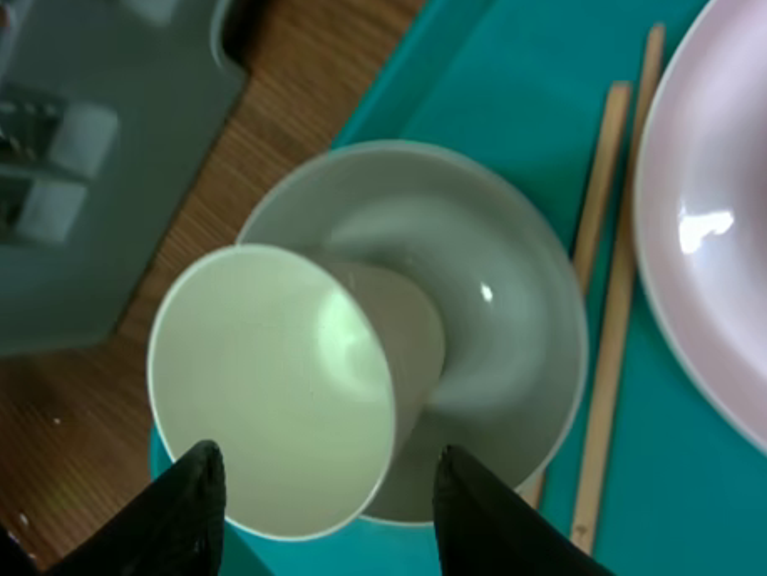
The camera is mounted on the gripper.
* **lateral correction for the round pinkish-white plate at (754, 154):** right
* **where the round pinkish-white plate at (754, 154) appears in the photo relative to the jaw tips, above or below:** above
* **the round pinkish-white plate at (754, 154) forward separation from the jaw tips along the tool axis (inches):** 3.5
